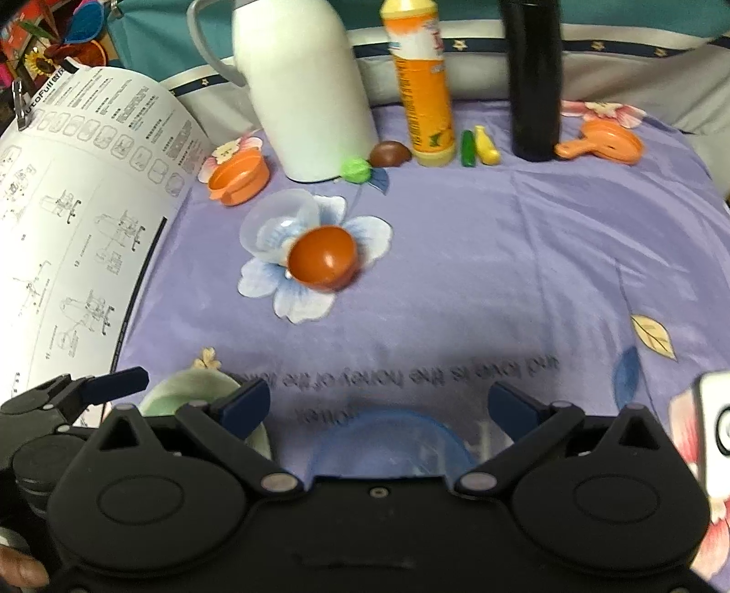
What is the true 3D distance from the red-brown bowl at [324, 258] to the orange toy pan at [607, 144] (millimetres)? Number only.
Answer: 398
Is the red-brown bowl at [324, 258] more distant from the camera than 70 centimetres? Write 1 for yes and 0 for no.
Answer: 0
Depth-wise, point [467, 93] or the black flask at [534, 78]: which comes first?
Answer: black flask at [534, 78]
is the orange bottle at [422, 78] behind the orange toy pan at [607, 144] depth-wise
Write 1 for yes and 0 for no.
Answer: 0
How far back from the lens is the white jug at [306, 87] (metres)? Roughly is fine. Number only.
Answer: 0.32
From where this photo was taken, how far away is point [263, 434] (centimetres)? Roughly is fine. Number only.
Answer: 23
